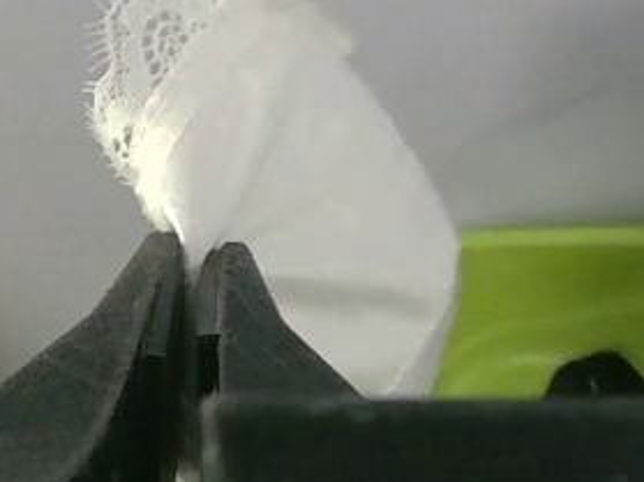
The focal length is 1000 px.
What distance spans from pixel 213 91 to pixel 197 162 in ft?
0.04

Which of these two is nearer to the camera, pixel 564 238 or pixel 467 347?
pixel 564 238

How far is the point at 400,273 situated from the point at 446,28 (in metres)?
0.22

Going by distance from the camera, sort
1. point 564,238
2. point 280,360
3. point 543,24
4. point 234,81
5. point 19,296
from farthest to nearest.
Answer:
point 19,296 > point 564,238 > point 543,24 > point 234,81 > point 280,360

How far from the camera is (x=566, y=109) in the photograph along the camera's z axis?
39.3 cm

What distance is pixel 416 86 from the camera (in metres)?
0.39

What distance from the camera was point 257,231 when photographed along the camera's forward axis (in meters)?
0.15

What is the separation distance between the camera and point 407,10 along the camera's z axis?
0.35 meters

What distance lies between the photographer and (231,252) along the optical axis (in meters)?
0.13

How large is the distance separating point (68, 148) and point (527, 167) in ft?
0.65

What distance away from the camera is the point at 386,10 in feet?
1.17

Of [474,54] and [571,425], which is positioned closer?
[571,425]

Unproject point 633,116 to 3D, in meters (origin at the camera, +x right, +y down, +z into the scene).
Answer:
(0.119, -0.049, 0.393)

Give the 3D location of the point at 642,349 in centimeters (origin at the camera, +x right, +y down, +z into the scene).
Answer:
(14.1, 4.7, 46.3)

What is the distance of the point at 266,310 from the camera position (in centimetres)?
11.1

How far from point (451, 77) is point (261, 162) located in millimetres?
243

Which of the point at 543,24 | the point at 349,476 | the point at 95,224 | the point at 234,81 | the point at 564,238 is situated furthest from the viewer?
the point at 95,224

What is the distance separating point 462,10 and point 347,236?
0.706 ft

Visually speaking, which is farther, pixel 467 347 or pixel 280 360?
pixel 467 347

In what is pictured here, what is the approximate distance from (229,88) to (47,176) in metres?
0.32

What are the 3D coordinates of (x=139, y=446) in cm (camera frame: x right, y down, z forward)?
(-1.3, 1.5, 7.4)

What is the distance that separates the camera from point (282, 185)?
0.504 ft

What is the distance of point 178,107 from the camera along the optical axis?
0.486 ft
